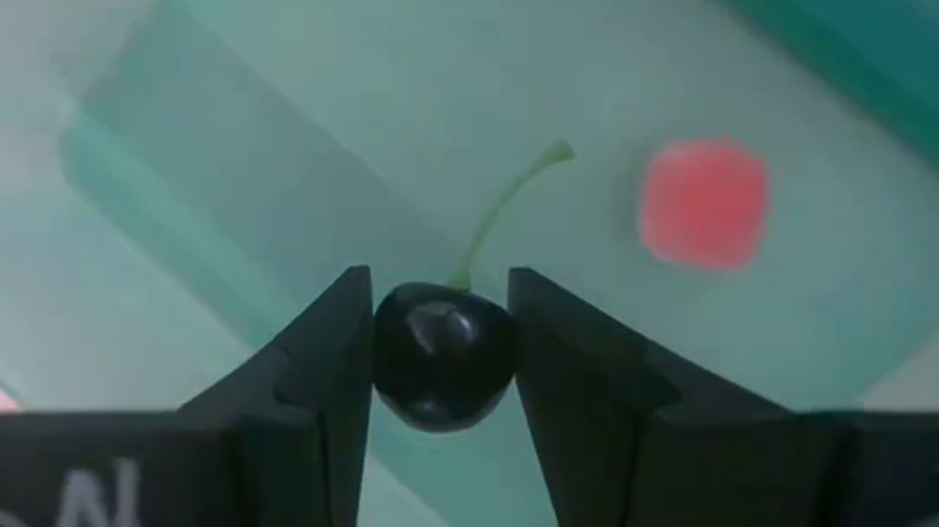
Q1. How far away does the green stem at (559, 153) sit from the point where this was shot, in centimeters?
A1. ~16 cm

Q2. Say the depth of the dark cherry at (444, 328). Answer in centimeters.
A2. ~9 cm

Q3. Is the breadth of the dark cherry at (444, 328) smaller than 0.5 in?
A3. No

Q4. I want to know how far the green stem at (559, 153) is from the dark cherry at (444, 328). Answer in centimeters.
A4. ~9 cm

